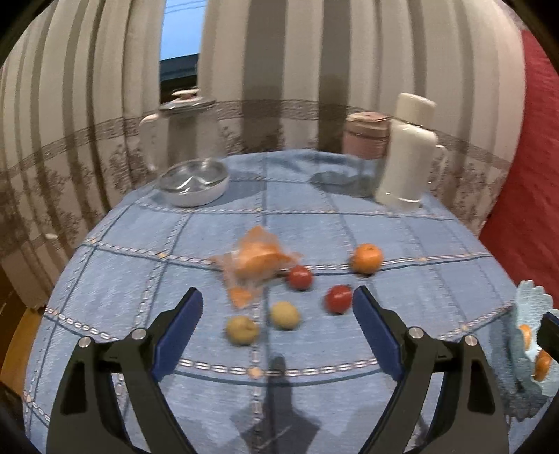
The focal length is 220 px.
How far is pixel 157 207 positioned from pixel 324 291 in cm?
32.6

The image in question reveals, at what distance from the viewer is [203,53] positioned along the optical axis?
0.351 metres

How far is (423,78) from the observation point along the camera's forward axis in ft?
1.405

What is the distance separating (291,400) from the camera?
0.448 ft

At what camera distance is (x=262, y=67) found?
438 mm

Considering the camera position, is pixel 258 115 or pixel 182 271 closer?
pixel 182 271

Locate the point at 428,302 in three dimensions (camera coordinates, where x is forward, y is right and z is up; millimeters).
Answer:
(213, 195, -92)

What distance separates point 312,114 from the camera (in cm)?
45.3

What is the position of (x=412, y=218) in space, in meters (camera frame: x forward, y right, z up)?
(0.371, 0.275, 0.025)

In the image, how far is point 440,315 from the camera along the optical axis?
0.195m

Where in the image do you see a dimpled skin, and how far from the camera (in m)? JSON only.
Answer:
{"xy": [366, 258], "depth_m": 0.247}

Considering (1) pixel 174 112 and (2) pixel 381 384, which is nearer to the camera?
(2) pixel 381 384

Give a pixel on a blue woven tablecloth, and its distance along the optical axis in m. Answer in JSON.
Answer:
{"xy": [402, 241], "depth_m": 0.310}

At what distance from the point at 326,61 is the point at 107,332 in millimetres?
705

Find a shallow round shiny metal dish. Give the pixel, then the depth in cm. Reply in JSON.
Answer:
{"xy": [194, 182], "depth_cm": 38.8}

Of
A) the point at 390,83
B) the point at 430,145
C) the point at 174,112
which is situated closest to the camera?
the point at 174,112

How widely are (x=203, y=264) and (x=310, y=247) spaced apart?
14.5cm

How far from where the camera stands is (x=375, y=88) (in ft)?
1.443

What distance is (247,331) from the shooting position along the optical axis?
0.567 feet

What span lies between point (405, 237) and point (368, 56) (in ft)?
1.557
